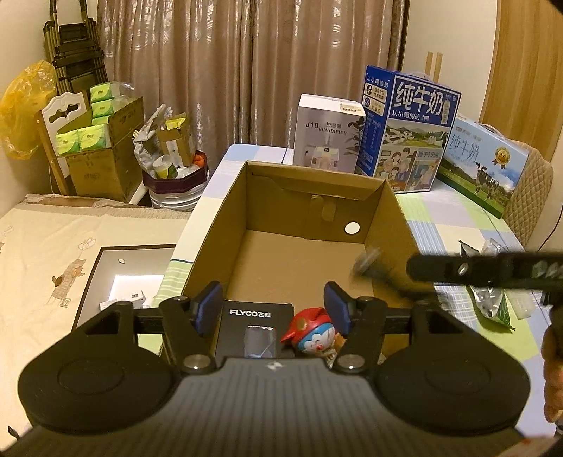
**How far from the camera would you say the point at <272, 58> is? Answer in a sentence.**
The depth of the point at <272, 58> is 1281 mm.

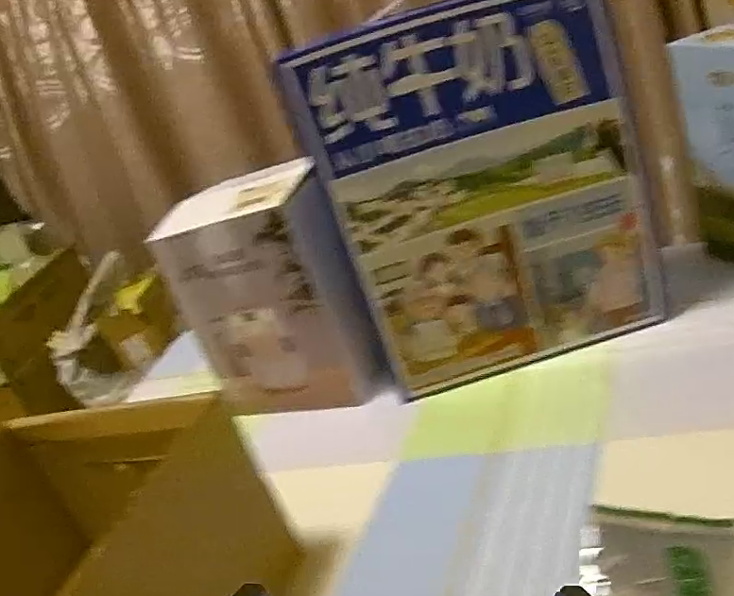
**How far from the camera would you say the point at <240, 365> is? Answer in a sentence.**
The depth of the point at <240, 365> is 596 mm.

